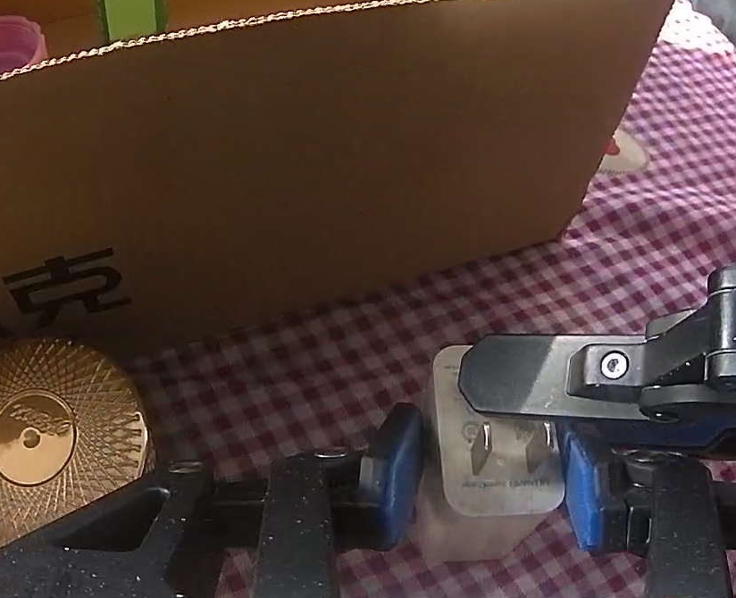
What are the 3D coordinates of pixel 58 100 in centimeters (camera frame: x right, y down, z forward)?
(-6.0, -3.6, 11.3)

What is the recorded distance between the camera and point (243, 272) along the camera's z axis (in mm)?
181

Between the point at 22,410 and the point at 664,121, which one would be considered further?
the point at 664,121

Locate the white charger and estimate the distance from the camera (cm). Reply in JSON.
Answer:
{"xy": [491, 467], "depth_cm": 12.6}

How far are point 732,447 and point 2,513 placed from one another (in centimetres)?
17.6

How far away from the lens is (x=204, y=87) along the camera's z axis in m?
0.125

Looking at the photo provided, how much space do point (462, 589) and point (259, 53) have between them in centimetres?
13.8

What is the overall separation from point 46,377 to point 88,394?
0.012 meters

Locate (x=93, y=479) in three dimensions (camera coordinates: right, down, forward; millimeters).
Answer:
(-61, 39, 134)

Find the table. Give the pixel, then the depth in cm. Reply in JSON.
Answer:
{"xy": [715, 179], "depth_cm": 26.4}

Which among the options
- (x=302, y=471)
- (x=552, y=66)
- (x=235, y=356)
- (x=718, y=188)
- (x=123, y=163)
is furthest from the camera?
(x=718, y=188)

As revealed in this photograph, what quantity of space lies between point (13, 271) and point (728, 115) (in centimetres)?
31.8

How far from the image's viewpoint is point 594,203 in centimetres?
24.4

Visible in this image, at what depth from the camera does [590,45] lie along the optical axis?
153 millimetres

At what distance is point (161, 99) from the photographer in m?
0.123

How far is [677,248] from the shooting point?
23.9 centimetres

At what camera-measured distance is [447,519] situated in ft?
0.432

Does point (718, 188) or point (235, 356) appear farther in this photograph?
point (718, 188)

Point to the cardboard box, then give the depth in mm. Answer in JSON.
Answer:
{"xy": [222, 179], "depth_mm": 148}

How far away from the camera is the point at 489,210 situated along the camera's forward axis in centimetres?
20.0

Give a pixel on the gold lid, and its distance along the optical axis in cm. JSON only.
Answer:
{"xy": [41, 440], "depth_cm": 13.6}
